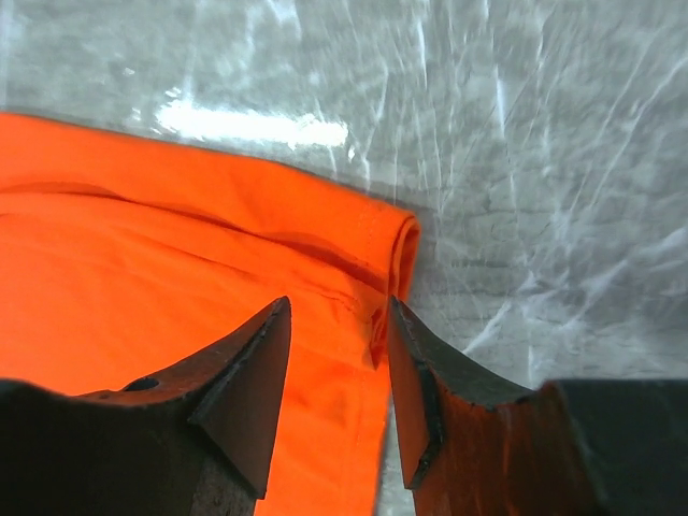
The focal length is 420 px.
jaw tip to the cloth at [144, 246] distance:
12.6cm
